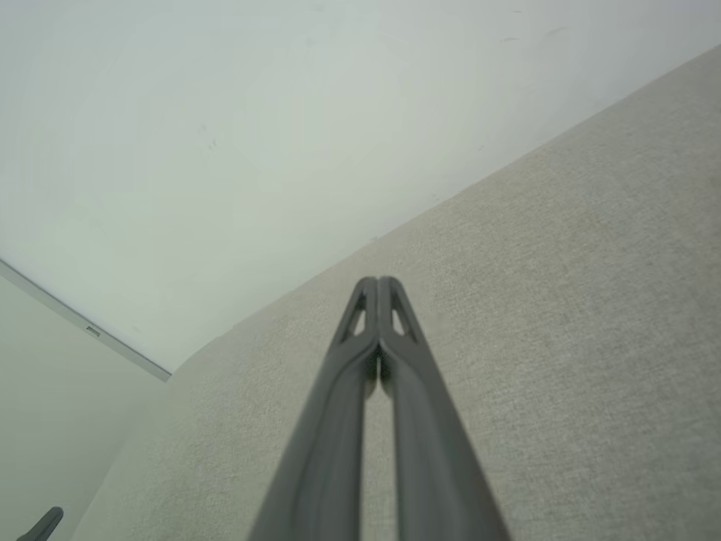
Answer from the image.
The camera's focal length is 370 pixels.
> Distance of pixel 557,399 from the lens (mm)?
Maybe 203 mm.
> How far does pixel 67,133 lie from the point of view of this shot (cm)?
Estimated at 70.6 cm.
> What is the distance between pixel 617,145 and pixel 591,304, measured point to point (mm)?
It comes to 188 mm.
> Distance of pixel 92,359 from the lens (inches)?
42.4 in.
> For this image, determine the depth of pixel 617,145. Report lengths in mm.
Close to 319 mm.
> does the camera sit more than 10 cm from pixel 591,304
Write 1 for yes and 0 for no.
1
